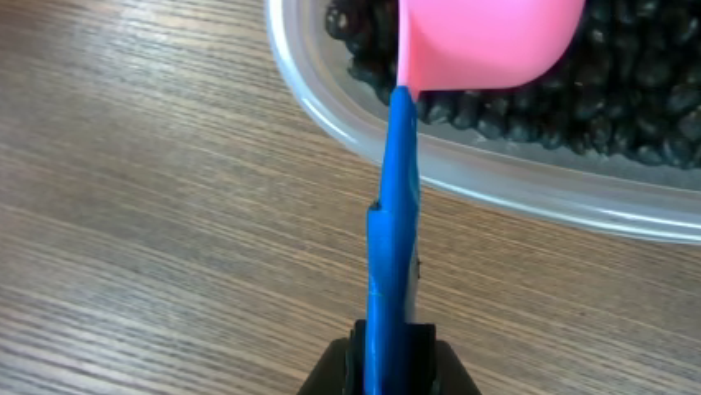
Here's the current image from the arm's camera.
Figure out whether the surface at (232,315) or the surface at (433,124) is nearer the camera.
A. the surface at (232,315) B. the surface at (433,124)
B. the surface at (433,124)
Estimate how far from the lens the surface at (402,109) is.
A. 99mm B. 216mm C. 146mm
A. 99mm
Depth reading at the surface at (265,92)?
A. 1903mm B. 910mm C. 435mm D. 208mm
D. 208mm
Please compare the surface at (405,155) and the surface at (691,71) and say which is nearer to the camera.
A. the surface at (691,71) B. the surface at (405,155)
B. the surface at (405,155)
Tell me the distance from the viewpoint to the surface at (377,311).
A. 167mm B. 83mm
B. 83mm
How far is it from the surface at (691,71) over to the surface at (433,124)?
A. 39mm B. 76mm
B. 76mm
